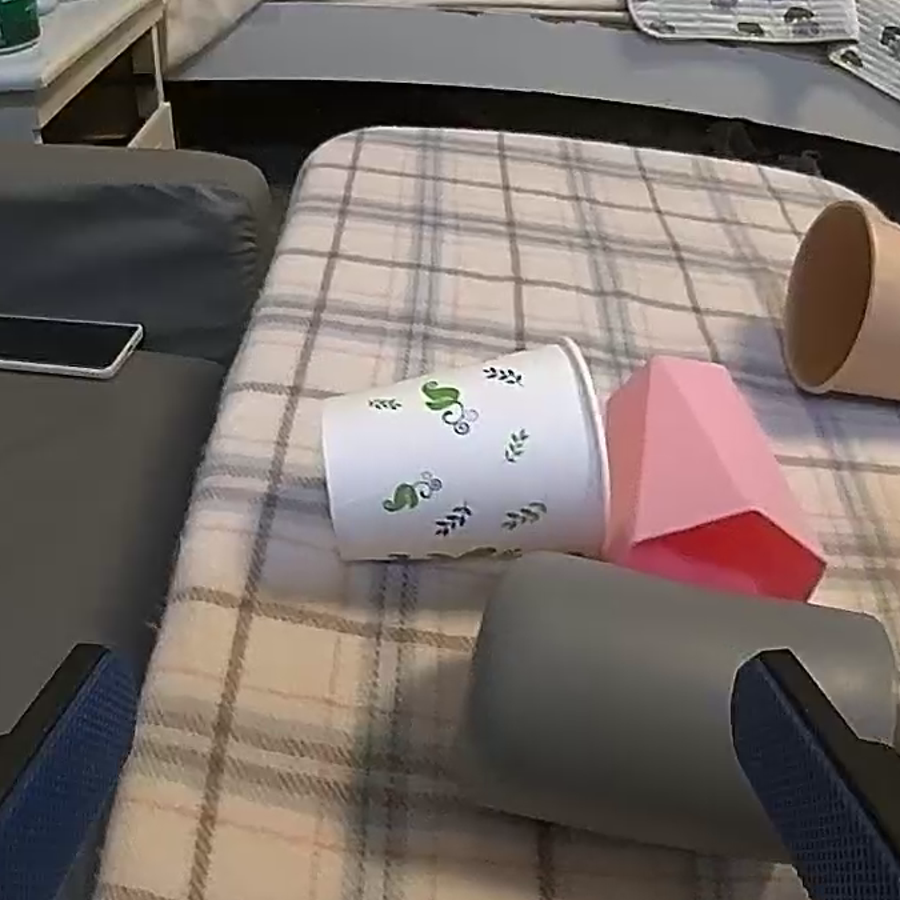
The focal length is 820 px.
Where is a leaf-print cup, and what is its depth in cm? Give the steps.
Pixel: (487, 455)
Endpoints: (327, 481), (605, 444)
Apparent span = √((605 − 327)² + (481 − 444)²) = 280 px
Real span ≈ 8.1 cm
Depth = focal length × real span / apparent span = 820 × 8.1 / 280 = 23.7 cm
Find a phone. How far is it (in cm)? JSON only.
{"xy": [6, 342], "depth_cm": 63.3}
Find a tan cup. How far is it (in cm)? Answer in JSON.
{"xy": [887, 311], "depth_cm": 29.5}
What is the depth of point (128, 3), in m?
0.918
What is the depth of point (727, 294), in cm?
40.5
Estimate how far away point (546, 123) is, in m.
1.410
